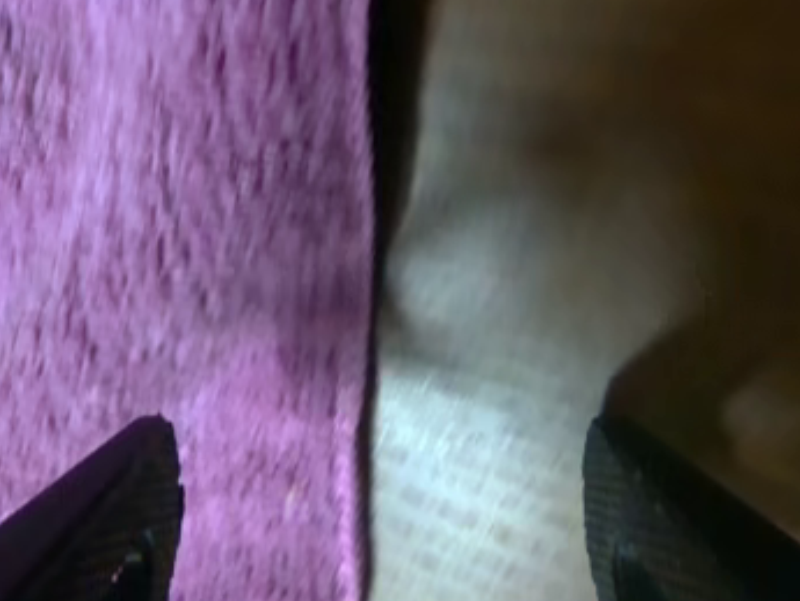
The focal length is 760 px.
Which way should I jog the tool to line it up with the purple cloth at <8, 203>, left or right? My answer: left.
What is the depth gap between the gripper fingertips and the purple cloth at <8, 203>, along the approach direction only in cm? About 4.1 centimeters.
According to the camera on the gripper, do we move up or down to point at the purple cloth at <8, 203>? Up.
